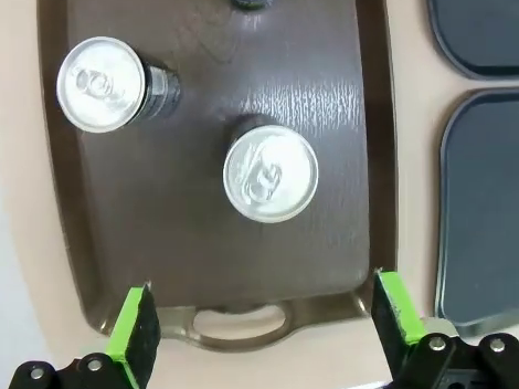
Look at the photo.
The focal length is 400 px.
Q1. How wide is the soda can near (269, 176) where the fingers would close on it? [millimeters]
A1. I'd say 52 millimeters.

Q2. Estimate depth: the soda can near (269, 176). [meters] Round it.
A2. It's roughly 0.22 meters from the lens.

